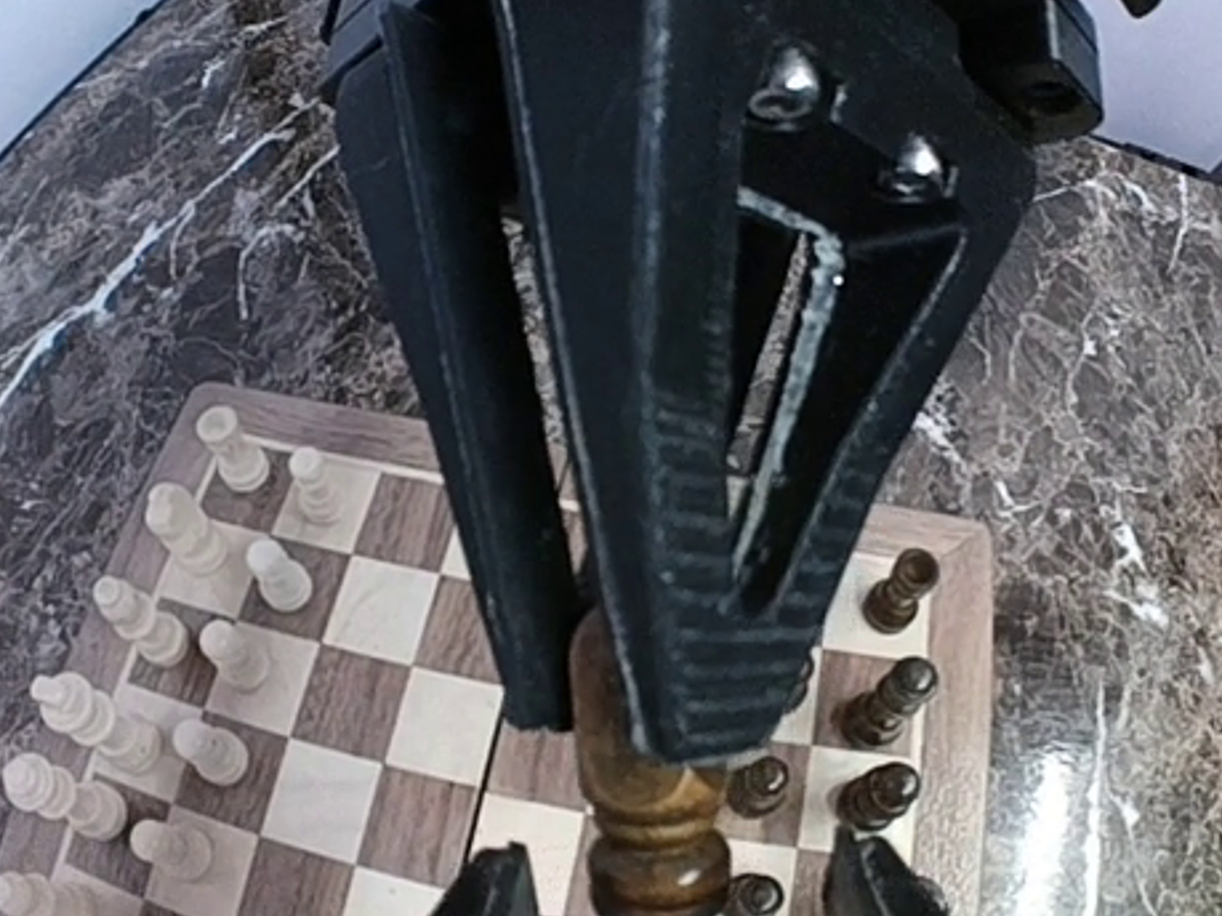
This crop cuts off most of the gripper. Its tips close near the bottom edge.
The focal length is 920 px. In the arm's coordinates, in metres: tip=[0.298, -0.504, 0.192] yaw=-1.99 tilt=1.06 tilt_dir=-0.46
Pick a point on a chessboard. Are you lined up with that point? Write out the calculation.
Chessboard: at (384, 765)
Spot straight below the gripper: (683, 882)
Gap right in the picture ≈ -0.074 m
Gap up in the picture ≈ 0.047 m
Picture right, in the arm's axes = (cos(yaw), sin(yaw)) = (cos(-1.99), sin(-1.99)) = (-0.407, -0.913)
Picture up, in the arm's axes = (-sin(yaw), cos(yaw)) = (0.913, -0.407)
Move = gap right × picture right + gap up × picture up = -0.074 × (-0.407, -0.913) + 0.047 × (0.913, -0.407) = (0.073, 0.048) m
Target = tip + move = (0.298, -0.504) + (0.073, 0.048) = (0.371, -0.456) m
Length of the move = √(0.073² + 0.048²) = 0.087 m
Lined up (within 0.02 m)? 0.087 ≥ 0.02, so no
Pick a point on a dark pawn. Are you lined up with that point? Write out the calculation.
Dark pawn: at (871, 720)
Spot straight below the gripper: (683, 882)
Gap right in the picture ≈ 0.062 m
Gap up in the picture ≈ 0.057 m
Picture right, in the arm's axes = (cos(yaw), sin(yaw)) = (cos(-1.99), sin(-1.99)) = (-0.407, -0.913)
Picture up, in the arm's axes = (-sin(yaw), cos(yaw)) = (0.913, -0.407)
Move = gap right × picture right + gap up × picture up = 0.062 × (-0.407, -0.913) + 0.057 × (0.913, -0.407) = (0.027, -0.080) m
Target = tip + move = (0.298, -0.504) + (0.027, -0.080) = (0.325, -0.584) m
Length of the move = √(0.027² + (-0.080)²) = 0.084 m
Lined up (within 0.02 m)? 0.084 ≥ 0.02, so no
